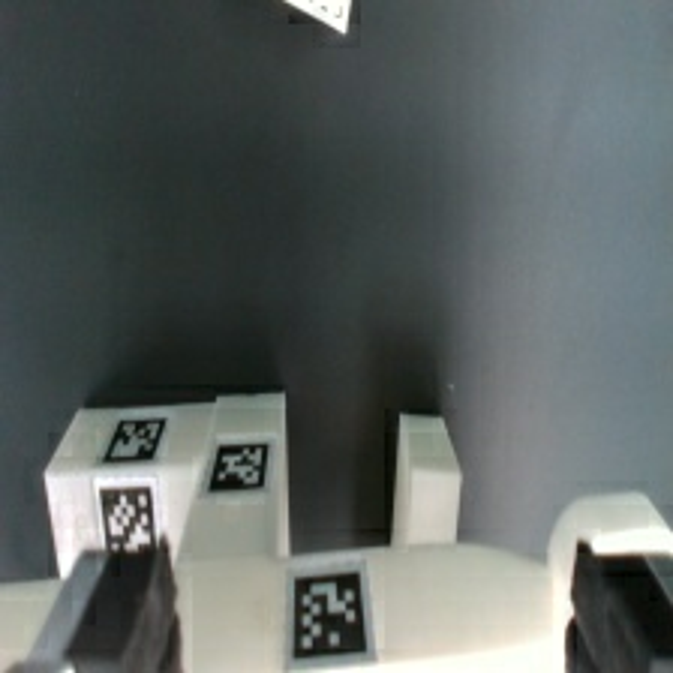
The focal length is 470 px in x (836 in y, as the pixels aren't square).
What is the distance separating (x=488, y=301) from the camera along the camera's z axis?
0.698 feet

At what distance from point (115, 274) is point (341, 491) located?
114 millimetres

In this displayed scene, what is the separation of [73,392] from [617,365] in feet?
0.811

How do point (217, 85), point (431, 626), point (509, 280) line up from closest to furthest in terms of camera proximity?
1. point (431, 626)
2. point (217, 85)
3. point (509, 280)

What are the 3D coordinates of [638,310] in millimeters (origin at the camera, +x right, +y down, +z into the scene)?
(136, -5, 218)

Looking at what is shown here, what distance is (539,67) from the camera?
0.638 ft

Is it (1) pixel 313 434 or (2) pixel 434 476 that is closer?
(2) pixel 434 476

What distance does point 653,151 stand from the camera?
8.03 inches

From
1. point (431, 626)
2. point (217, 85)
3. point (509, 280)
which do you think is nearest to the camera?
point (431, 626)

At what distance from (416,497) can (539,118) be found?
10.2 centimetres

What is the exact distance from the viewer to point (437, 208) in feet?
0.667

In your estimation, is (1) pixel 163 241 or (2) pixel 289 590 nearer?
(2) pixel 289 590

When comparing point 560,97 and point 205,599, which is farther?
point 560,97

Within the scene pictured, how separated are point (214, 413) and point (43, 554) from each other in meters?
0.096

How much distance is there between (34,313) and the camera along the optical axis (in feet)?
0.664

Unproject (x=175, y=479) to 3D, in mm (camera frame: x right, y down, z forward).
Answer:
(-65, 33, 187)

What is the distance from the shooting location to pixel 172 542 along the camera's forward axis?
7.53 inches

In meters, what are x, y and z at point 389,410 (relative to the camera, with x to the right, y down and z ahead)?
(0.022, 0.021, 0.220)

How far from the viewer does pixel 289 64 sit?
188 millimetres

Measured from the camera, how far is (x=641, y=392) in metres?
0.226

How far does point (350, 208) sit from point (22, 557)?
0.180 metres

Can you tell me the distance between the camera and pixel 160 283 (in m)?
0.203

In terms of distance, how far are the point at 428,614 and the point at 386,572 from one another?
0.61 inches
